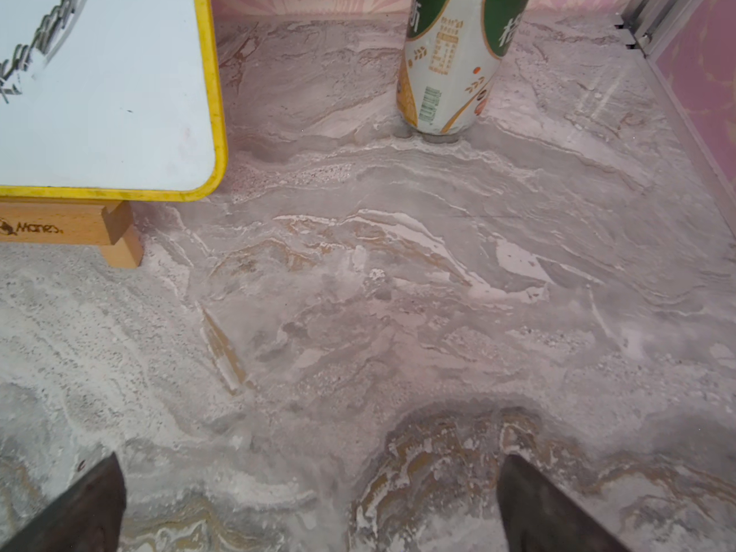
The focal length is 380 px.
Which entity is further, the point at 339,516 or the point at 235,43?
the point at 235,43

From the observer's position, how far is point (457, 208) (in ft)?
0.885

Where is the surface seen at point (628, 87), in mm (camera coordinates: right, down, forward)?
(205, -142, 341)

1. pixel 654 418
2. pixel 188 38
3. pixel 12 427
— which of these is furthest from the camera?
pixel 654 418

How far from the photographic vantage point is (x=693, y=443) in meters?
0.221

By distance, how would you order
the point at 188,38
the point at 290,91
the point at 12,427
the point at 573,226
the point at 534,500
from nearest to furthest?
the point at 534,500
the point at 188,38
the point at 12,427
the point at 573,226
the point at 290,91

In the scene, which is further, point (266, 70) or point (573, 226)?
point (266, 70)

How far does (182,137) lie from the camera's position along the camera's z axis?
17.3 centimetres

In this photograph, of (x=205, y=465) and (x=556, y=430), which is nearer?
(x=205, y=465)

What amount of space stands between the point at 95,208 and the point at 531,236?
0.258 m

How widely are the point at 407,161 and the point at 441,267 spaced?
8.3cm

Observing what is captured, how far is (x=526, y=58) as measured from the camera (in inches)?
13.67

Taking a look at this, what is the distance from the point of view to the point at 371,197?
0.267 metres

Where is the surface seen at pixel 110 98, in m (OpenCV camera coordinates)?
(-0.121, -0.079, 0.159)

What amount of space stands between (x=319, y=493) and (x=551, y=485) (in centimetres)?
12.8

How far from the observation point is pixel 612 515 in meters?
0.201

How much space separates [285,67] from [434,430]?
0.288 meters

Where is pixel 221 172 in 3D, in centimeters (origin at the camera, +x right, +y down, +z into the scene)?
(-7.6, -5.0, 18.4)

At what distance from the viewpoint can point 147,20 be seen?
0.145 metres

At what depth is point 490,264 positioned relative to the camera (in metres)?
0.254

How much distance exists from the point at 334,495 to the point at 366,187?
178 mm

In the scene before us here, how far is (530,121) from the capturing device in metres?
0.313

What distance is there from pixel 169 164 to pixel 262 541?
176 millimetres
